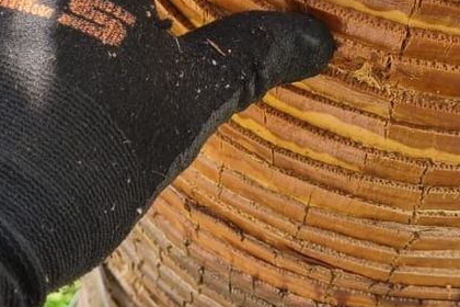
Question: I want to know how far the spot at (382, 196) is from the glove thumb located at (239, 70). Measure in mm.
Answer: Estimated: 79 mm.

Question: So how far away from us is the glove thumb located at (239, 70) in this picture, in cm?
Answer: About 41.9 cm.

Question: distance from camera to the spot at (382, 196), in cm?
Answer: About 47.1 cm from the camera.

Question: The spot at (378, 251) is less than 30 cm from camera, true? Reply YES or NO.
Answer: NO

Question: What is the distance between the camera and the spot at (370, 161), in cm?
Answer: It's about 46.1 cm away.

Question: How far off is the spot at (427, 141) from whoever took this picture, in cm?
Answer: I'd estimate 44.7 cm.

